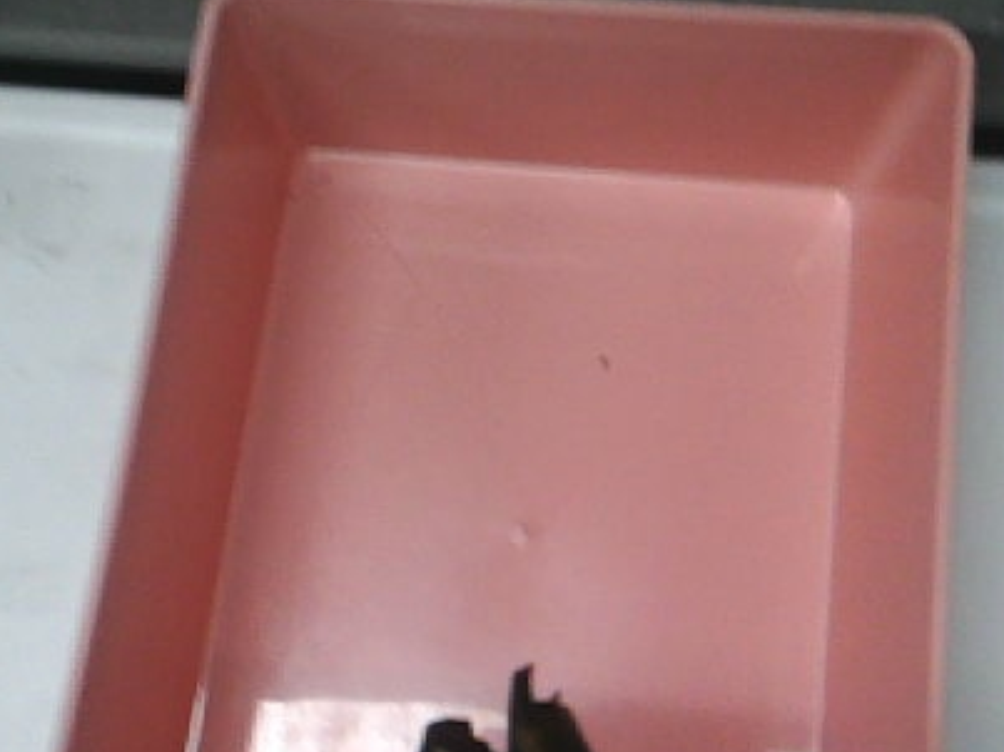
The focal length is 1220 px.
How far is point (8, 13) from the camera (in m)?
0.440
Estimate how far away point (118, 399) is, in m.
0.466
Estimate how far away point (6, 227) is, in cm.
48.3
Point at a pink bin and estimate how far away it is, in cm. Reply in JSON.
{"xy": [551, 354], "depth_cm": 46.1}
